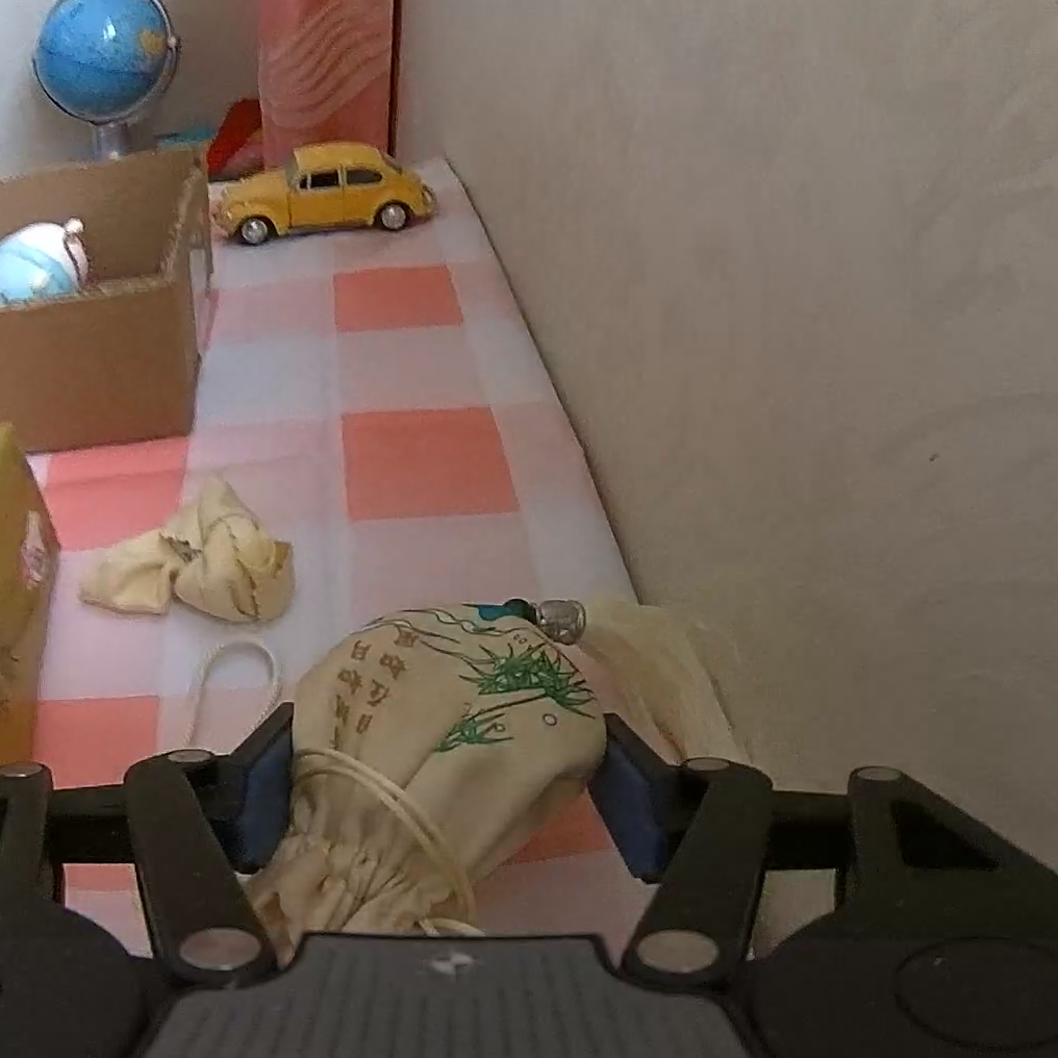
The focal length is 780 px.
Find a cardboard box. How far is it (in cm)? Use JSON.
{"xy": [104, 364], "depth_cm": 23.3}
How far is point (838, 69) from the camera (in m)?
0.114
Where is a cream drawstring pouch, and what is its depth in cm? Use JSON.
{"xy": [439, 735], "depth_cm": 12.8}
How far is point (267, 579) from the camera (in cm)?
19.8
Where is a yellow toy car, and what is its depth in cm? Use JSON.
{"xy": [330, 185], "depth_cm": 37.0}
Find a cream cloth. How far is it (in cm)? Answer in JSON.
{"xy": [215, 557], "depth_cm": 19.5}
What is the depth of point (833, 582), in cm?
14.2
